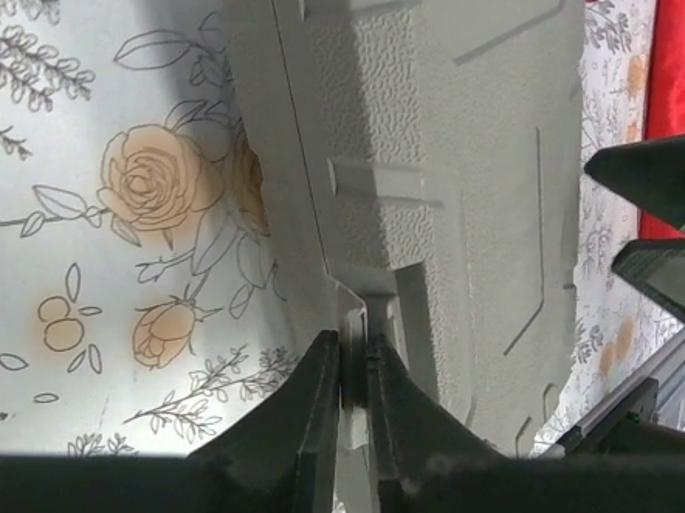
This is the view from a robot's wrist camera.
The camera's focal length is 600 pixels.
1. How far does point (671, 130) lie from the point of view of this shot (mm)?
Approximately 414 mm
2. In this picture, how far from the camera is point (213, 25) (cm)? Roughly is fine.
Approximately 16 cm
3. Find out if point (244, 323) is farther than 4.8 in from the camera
Yes
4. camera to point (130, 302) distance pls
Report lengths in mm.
Approximately 150 mm
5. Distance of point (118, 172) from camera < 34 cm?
Yes
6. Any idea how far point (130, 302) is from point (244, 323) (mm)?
Approximately 37 mm
